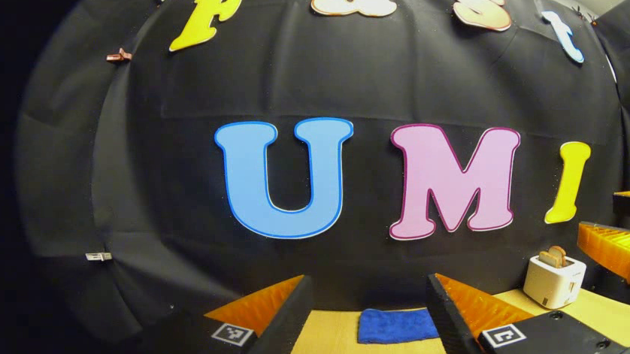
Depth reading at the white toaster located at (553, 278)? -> ~36.9 centimetres
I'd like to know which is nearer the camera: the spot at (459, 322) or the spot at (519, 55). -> The spot at (459, 322)
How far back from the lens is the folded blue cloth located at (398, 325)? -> ~56.8 centimetres
